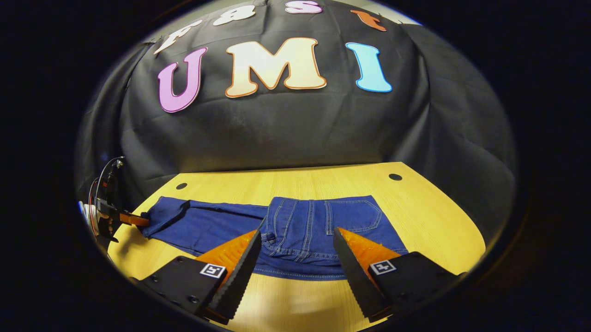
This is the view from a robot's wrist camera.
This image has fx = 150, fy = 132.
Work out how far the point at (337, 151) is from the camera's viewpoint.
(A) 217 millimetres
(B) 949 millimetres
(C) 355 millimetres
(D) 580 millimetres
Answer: D
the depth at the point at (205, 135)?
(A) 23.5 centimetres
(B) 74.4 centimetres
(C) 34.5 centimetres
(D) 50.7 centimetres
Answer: D
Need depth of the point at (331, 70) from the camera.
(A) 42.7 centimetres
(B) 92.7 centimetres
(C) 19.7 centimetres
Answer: A
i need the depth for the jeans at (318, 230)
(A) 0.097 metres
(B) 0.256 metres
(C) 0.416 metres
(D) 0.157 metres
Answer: B
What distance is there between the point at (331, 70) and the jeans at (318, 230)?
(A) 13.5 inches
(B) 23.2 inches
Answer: B
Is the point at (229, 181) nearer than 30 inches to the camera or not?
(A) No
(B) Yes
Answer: B
